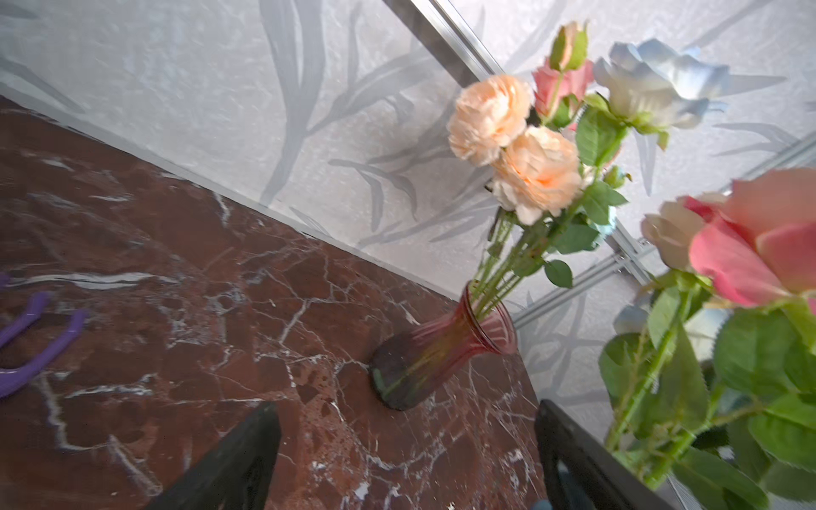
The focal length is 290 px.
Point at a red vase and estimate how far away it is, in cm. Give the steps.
Position in the image: (420, 356)
Endpoints: (372, 382), (506, 309)
Size in the image = √((506 - 372)² + (382 - 309)²) = 153 px
Physical size ≈ 22.5 cm
Depth = focal length · physical size / size in the image = 290 · 22.5 / 153 = 42.6 cm
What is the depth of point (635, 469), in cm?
19.9
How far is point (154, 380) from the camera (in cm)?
28.6
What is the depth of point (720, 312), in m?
0.22
